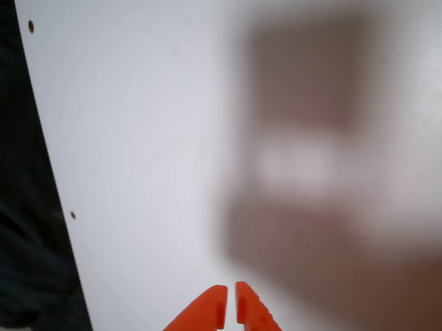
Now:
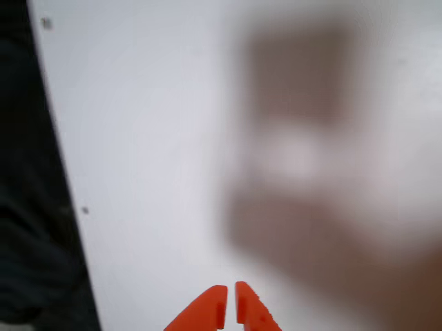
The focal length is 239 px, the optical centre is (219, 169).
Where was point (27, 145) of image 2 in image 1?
[19, 149]
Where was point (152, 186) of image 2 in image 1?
[135, 191]
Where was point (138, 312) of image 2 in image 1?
[127, 319]
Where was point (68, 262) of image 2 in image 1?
[62, 266]
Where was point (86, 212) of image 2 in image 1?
[74, 216]
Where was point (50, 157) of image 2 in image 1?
[41, 161]
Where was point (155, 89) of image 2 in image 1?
[132, 91]
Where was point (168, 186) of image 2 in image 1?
[150, 191]
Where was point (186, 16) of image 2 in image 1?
[159, 15]
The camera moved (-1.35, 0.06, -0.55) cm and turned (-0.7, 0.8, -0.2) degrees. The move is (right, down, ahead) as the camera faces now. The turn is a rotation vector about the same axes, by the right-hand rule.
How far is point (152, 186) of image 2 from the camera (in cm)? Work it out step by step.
Same point in image 1: (135, 191)
Lens distortion: small
Without the rotation = (135, 191) rotated by (0.7, -0.8, 0.2) degrees = (131, 188)
Parallax in x = 131 - 152 = -21 px
Pixels from centre = 131 - 219 = -88 px
Depth = (focal length · move right - pixels from centre · move ahead) / parallax = (239 · (-1.35) - (-88) · (-0.55)) / (-21) = (-322.65 - 48.4) / (-21) = -371.05 / (-21) = 17.7 cm
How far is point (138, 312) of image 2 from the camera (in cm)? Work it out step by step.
Same point in image 1: (127, 319)
Lens distortion: small
Without the rotation = (127, 319) rotated by (0.7, -0.8, 0.2) degrees = (123, 315)
Parallax in x = 123 - 138 = -15 px
Pixels from centre = 123 - 219 = -96 px
Depth = (focal length · move right - pixels from centre · move ahead) / parallax = (239 · (-1.35) - (-96) · (-0.55)) / (-15) = (-322.65 - 52.8) / (-15) = -375.45 / (-15) = 25.0 cm
